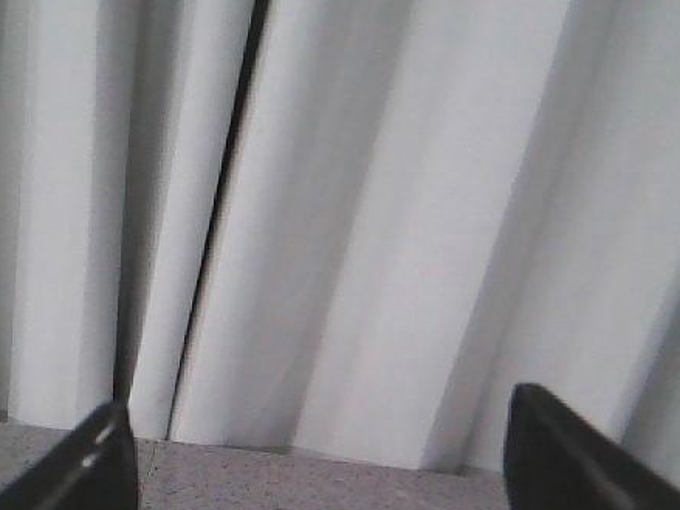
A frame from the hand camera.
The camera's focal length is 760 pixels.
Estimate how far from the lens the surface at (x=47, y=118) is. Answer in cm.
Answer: 56.0 cm.
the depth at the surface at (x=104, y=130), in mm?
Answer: 558 mm.
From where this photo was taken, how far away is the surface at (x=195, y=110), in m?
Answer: 0.555 m.
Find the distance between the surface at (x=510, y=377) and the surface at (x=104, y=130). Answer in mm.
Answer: 429 mm.
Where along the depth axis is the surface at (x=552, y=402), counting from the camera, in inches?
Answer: 4.2 in.
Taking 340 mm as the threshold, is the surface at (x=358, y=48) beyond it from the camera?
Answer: Yes.
